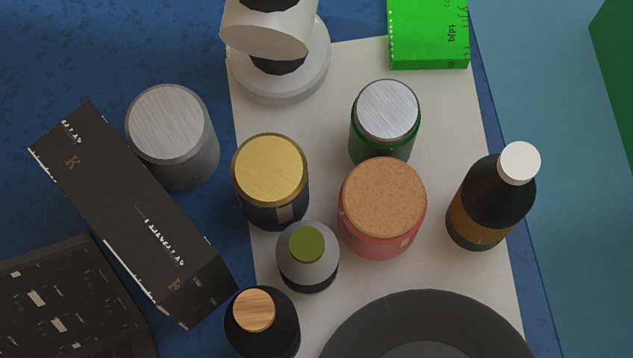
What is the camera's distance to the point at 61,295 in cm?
87.8

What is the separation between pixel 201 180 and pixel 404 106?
21.8 centimetres

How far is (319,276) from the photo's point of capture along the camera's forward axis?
910 millimetres

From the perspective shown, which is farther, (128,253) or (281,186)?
(281,186)

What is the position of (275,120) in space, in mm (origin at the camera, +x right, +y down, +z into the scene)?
(-40, -57, 1040)

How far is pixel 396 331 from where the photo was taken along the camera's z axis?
38.68 inches

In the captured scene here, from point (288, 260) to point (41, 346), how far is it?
23.7 cm

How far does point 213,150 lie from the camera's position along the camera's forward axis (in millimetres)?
976

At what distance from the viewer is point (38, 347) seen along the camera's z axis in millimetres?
943

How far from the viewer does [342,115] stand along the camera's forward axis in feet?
3.41

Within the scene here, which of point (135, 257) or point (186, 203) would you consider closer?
point (135, 257)

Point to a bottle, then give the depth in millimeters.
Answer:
(263, 324), 763 millimeters

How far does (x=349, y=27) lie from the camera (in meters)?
1.06

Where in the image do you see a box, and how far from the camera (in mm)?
(134, 216), 809 mm

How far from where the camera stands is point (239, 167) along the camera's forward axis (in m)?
0.90

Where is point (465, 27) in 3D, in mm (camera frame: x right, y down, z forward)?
(144, -146, 1030)

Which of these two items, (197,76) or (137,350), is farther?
(197,76)

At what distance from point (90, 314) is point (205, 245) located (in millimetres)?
177

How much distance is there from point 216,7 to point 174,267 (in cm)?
35.9
